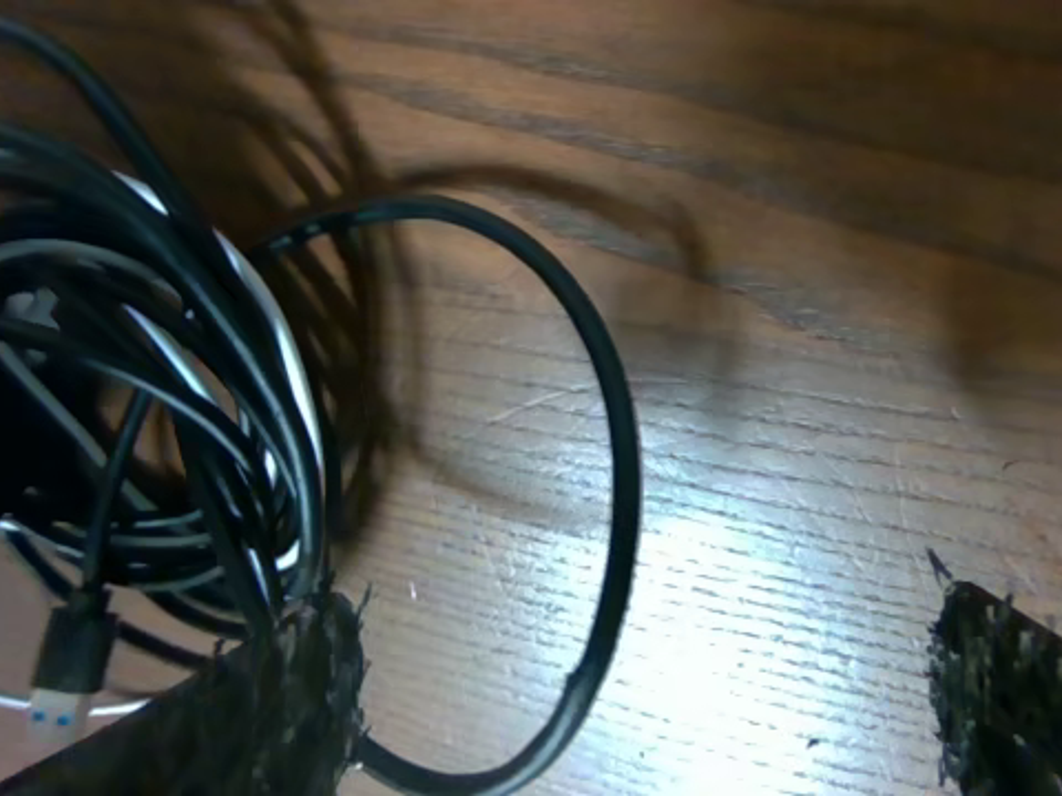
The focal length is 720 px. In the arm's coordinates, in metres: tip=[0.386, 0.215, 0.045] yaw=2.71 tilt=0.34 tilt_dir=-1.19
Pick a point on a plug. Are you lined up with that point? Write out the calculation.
Plug: pixel (78, 640)
Spot straight below the gripper: (702, 514)
Offset right in the picture ≈ -0.141 m
Offset up in the picture ≈ -0.036 m
Picture right, in the arm's axes = (cos(yaw), sin(yaw)) = (cos(2.71), sin(2.71)) = (-0.908, 0.418)
Picture up, in the arm's axes = (-sin(yaw), cos(yaw)) = (-0.418, -0.908)
Move = offset right · picture right + offset up · picture up = -0.141 · (-0.908, 0.418) + (-0.036) · (-0.418, -0.908) = (0.143, -0.026) m
Goal = tip + move = (0.386, 0.215) + (0.143, -0.026) = (0.529, 0.189) m
Length of the move = √(0.143² + (-0.026)²) = 0.145 m
Lined up (within 0.02 m)? 0.145 ≥ 0.02, so no
